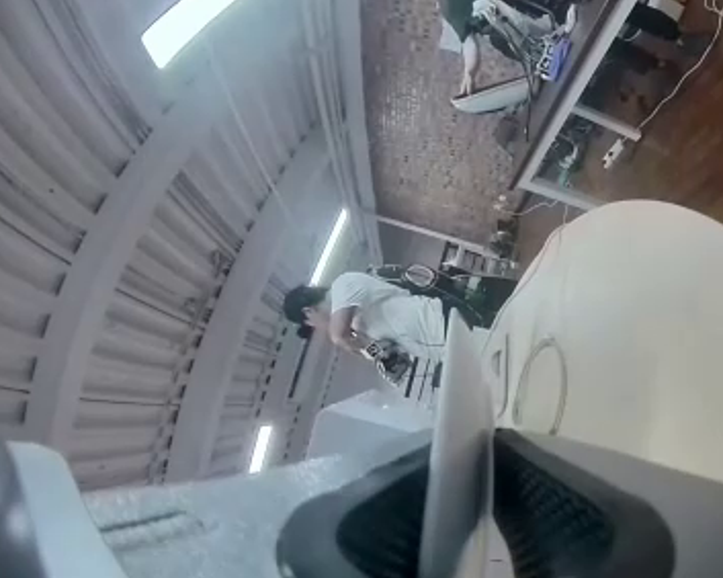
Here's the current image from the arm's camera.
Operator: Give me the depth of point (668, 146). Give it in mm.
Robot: Looks like 835 millimeters.
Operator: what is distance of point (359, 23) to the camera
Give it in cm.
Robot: Close to 231.3 centimeters.
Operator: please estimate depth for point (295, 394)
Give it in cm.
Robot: I'd estimate 470.3 centimeters.
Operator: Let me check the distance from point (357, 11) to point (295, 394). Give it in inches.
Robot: Looks like 183.5 inches.
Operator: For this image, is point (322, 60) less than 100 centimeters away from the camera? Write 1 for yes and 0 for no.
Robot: 0
